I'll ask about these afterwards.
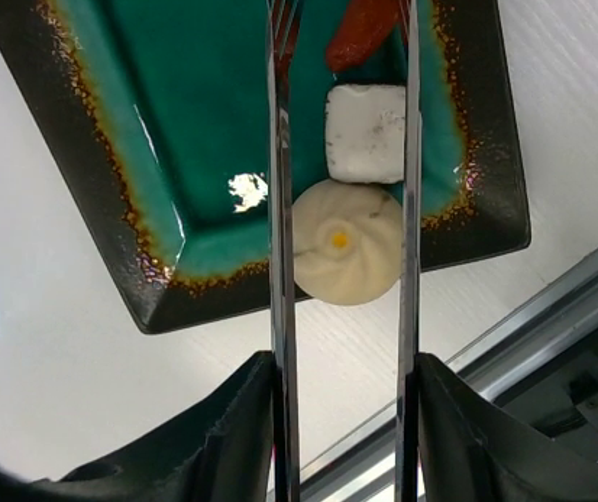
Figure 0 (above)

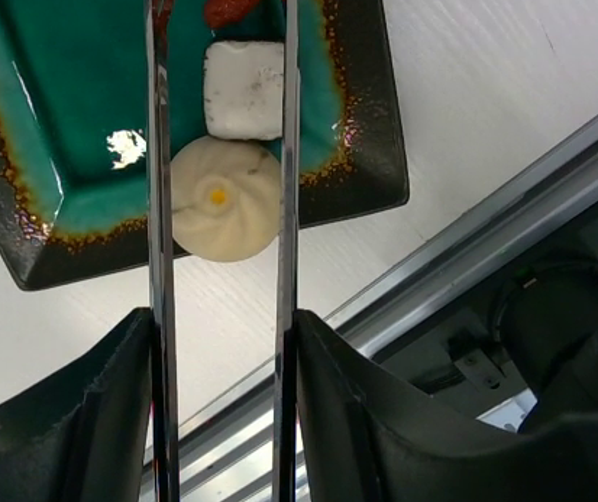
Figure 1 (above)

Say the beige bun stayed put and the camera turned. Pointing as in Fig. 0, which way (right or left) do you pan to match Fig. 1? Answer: right
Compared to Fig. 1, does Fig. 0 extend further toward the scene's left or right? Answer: left
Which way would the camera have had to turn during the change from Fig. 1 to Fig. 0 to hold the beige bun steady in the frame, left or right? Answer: right
